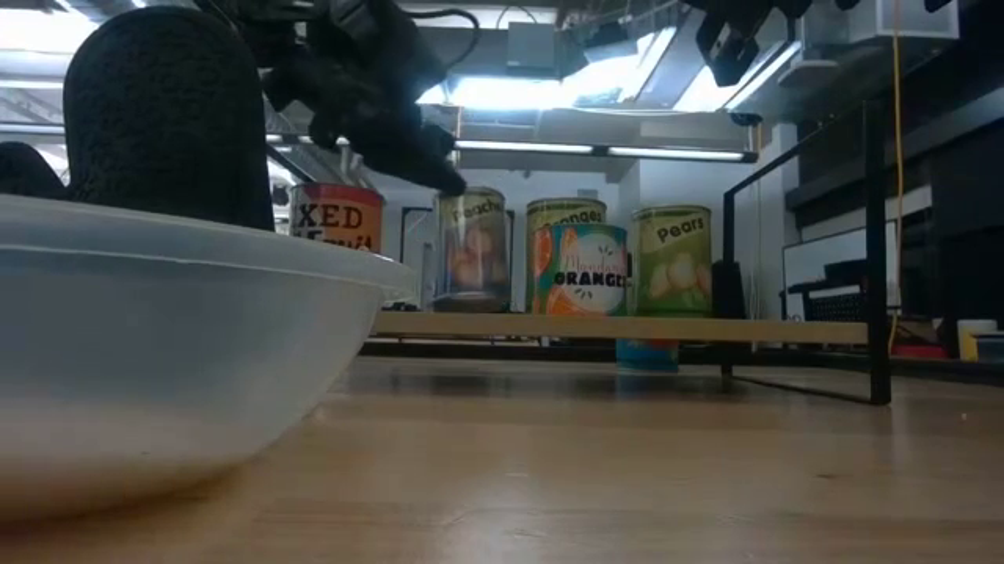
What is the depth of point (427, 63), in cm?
44.1
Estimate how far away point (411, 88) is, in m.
0.460
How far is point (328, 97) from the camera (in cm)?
37.5
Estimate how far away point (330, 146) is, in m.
0.392
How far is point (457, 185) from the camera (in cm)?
44.0
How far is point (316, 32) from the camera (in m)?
0.475
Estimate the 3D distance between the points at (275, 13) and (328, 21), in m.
0.048
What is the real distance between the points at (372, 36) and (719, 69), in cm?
31.0
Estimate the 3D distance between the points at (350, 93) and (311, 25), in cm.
15.3
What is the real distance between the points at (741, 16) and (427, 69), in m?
0.250
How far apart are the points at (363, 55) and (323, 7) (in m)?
0.050
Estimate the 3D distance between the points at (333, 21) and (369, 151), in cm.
12.9
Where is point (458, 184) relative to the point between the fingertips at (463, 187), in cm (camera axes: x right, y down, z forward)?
-0.4, -0.2, -0.4
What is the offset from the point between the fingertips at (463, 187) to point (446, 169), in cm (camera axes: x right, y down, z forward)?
-1.4, -1.4, -0.6
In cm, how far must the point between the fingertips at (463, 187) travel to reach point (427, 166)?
3.5
